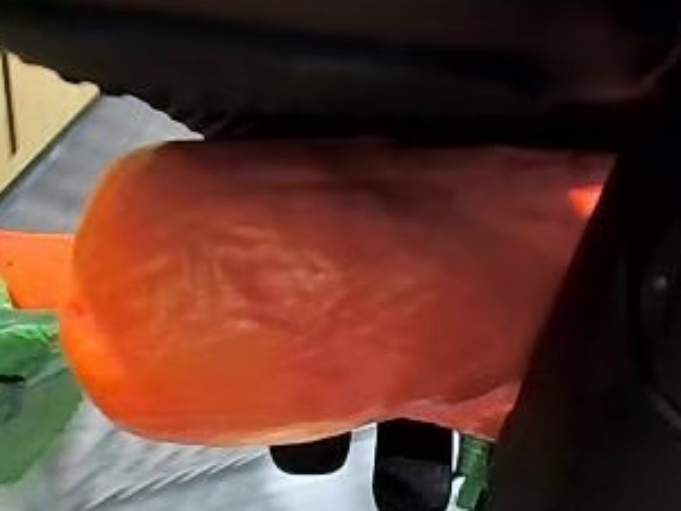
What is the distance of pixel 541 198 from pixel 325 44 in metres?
0.029

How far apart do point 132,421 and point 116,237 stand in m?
0.021

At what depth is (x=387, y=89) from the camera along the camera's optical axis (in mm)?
65

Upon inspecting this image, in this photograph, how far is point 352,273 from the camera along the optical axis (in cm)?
7.6

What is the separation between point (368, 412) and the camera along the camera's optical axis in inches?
3.14

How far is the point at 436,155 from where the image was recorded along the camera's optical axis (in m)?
0.076

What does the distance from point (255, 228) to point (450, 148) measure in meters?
0.022

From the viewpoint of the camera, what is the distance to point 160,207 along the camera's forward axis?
8.1cm

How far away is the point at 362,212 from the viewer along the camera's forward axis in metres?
0.076

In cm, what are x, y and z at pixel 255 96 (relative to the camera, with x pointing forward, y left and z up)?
(7.0, 0.7, 1.4)

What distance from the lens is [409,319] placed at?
75 millimetres

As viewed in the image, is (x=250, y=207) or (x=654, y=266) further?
(x=250, y=207)

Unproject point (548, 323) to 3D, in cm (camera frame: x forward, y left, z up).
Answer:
(6.7, -2.1, -0.7)

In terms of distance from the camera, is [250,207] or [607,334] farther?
[250,207]

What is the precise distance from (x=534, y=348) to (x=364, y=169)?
1.04 inches

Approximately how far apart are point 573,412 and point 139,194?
52 millimetres

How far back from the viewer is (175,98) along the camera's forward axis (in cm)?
7.2

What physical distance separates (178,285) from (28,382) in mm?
49

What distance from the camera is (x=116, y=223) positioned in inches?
3.27

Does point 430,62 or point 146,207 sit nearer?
point 430,62

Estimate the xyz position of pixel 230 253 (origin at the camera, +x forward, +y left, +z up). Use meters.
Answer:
(0.078, 0.011, 0.000)
